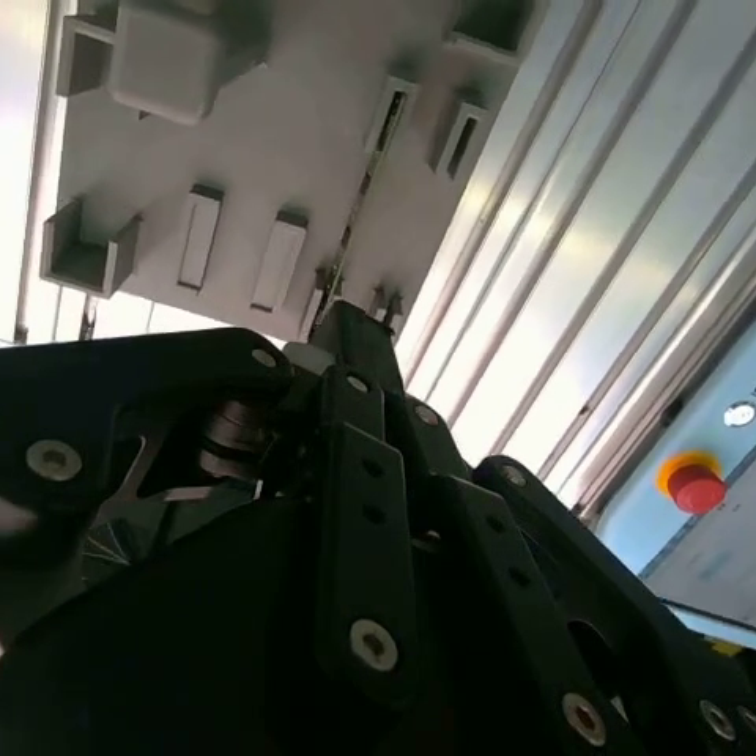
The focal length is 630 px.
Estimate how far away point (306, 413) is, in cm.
11.8
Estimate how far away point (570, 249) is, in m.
0.35
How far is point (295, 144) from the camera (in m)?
0.32
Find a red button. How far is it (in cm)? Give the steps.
Location: (698, 489)
Edges: (682, 466), (711, 509)
Apparent span = sqrt((711 - 682)^2 + (509 - 466)^2) = 52 px
Physical span: about 3.0 cm
Distance = focal length * physical span / apparent span = 630 * 3.0 / 52 = 36.3 cm
